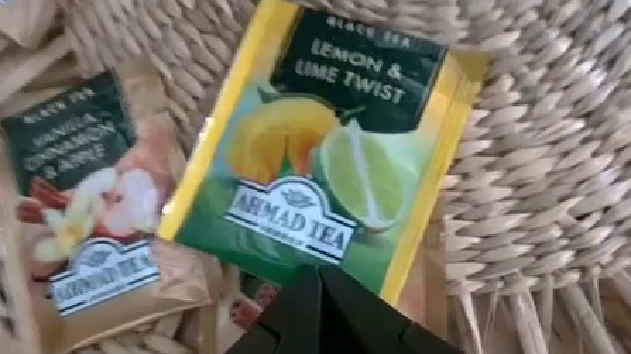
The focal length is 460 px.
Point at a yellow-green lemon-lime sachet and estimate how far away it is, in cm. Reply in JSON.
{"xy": [314, 161], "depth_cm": 12.2}
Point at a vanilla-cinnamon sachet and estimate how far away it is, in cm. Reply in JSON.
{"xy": [96, 232], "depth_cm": 13.2}
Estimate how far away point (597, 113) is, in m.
0.12
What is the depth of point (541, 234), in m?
0.12
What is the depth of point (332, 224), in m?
0.12
